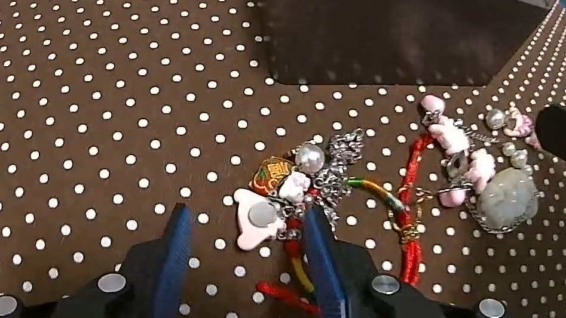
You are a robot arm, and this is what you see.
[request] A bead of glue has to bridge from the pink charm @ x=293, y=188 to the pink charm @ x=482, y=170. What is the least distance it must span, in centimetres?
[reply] 8
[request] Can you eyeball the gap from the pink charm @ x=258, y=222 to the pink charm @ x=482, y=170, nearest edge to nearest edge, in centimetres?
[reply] 9
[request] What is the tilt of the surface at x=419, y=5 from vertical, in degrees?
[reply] 0
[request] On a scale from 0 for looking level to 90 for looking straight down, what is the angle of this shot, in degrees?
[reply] 61
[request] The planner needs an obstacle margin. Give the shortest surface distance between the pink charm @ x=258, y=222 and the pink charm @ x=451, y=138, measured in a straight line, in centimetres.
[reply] 8
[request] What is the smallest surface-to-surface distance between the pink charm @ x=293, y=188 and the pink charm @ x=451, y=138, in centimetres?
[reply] 7
